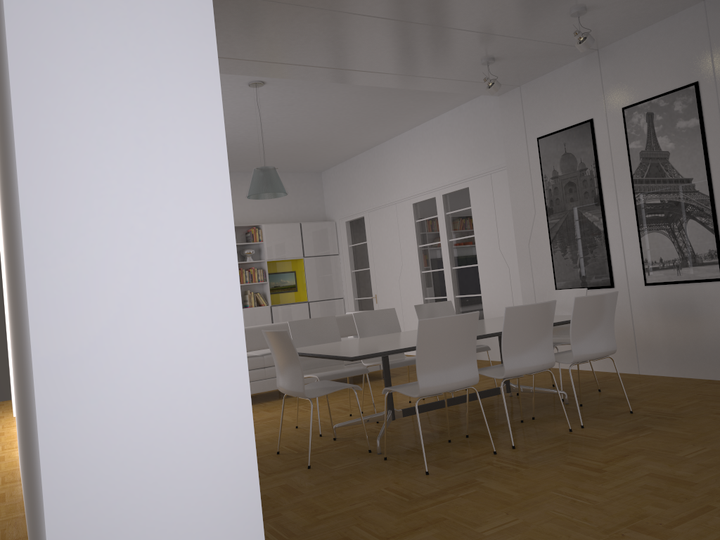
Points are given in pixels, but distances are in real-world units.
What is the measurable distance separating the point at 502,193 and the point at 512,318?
4.10m

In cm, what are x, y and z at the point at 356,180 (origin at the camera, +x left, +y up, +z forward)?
(6, 137, 1114)

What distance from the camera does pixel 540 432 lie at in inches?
174

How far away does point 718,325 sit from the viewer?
5.51 meters

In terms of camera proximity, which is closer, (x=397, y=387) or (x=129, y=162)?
(x=129, y=162)

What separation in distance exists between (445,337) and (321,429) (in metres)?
1.90

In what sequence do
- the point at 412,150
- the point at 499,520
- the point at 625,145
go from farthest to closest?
1. the point at 412,150
2. the point at 625,145
3. the point at 499,520

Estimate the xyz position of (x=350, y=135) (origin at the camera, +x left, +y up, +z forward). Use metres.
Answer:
(0.15, 1.87, 9.57)

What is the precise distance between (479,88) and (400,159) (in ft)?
9.00

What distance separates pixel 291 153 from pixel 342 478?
23.9 feet

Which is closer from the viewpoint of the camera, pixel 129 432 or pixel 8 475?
pixel 129 432

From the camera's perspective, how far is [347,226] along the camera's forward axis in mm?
11601

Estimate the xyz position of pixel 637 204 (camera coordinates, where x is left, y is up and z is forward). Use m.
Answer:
(-2.72, 0.52, 6.11)

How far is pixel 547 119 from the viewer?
704 cm

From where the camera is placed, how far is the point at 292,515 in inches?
129

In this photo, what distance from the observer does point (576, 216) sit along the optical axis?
6.76 m

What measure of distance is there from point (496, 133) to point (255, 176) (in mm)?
3247

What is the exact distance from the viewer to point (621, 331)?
6389 millimetres

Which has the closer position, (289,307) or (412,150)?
(412,150)

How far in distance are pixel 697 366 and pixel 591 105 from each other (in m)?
2.79

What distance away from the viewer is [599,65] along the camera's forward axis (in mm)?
6402

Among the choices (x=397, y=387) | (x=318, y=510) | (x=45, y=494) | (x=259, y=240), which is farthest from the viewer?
(x=259, y=240)

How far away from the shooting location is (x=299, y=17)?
16.1 feet
